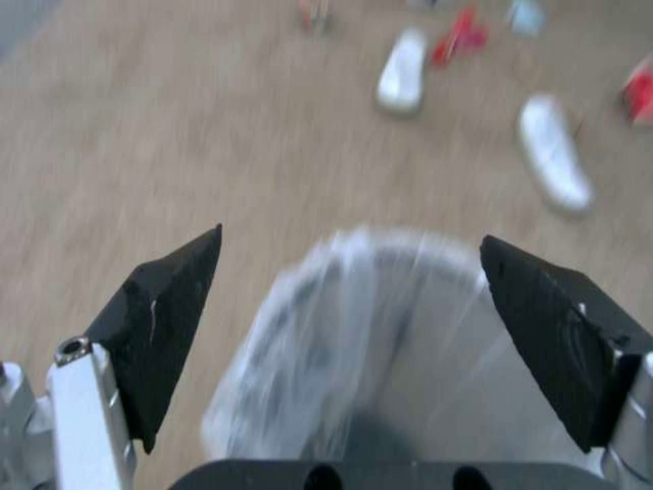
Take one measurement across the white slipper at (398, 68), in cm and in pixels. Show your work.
True span: about 9.1 cm
Opposite edges: (384, 67), (422, 72)
Apparent span = sqrt((422 - 384)^2 + (72 - 67)^2) = 38 px
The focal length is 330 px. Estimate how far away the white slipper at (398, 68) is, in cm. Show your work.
Depth = focal length * true span / apparent span = 330 * 9.1 / 38 = 79.0 cm
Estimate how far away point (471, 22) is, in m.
0.92
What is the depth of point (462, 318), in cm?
26.5
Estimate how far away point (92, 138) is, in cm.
66.2
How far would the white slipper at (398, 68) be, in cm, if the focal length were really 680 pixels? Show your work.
Depth = focal length * true span / apparent span = 680 * 9.1 / 38 = 162.8 cm
